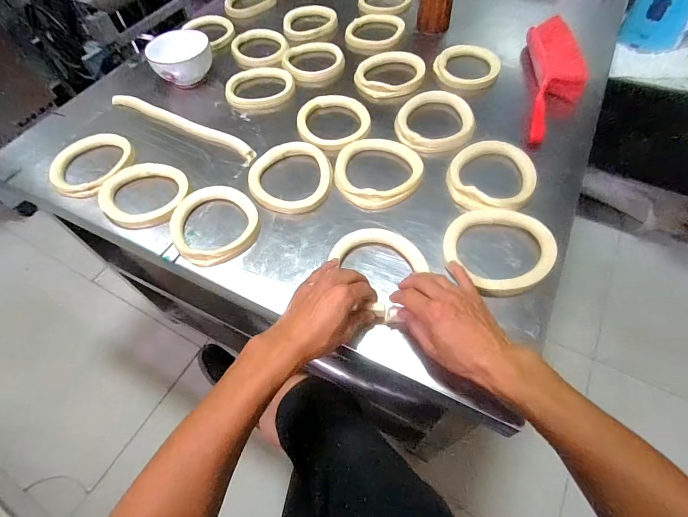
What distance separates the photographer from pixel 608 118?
128.8 cm

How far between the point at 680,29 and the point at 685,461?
1.35m

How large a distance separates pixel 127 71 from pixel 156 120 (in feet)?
1.00

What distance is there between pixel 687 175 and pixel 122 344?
2.09m

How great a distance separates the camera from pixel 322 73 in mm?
842

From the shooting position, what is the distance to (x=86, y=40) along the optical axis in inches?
73.29

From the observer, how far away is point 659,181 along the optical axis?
4.129 feet

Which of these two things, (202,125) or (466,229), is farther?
(202,125)

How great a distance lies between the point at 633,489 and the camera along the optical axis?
294 mm

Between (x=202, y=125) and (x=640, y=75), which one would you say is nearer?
(x=202, y=125)

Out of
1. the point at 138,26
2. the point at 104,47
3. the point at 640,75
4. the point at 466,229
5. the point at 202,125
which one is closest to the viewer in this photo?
the point at 466,229

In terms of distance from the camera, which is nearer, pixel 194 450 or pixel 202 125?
pixel 194 450

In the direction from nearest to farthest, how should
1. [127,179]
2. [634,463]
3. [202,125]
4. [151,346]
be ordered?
1. [634,463]
2. [127,179]
3. [202,125]
4. [151,346]

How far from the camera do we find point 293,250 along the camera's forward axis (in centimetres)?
56.4

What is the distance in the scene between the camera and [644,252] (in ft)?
4.86

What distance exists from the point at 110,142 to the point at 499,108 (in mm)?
1258

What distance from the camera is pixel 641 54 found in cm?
115.6

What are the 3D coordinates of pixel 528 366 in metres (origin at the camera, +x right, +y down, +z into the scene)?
(0.183, 0.107, 0.362)

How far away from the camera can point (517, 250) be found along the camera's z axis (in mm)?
535

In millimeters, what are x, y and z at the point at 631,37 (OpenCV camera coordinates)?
(933, -715, 1185)

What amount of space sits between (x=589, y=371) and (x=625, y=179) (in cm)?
71.8

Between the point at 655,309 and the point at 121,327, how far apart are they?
2.11m

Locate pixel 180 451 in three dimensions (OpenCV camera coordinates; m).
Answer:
(-0.144, 0.169, 0.320)
